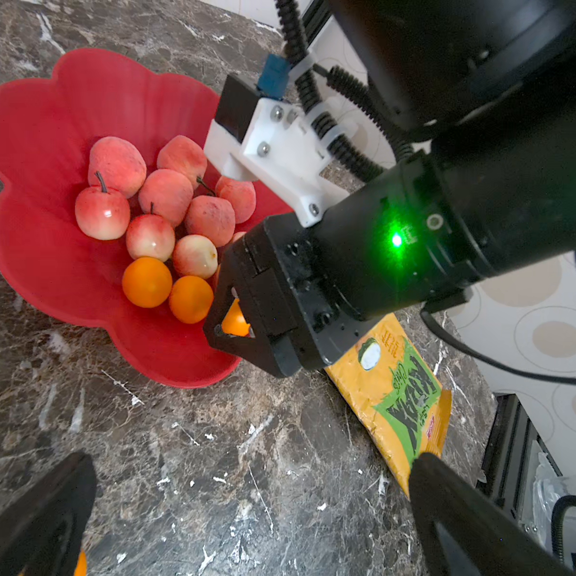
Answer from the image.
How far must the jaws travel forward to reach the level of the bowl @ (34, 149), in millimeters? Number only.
156
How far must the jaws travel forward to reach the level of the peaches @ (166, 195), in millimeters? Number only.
185
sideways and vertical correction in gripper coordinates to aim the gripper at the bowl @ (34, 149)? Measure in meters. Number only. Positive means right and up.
-0.136, 0.069
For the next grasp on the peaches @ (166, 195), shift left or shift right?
left
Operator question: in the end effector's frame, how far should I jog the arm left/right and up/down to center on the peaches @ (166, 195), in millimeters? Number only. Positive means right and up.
-64, 36
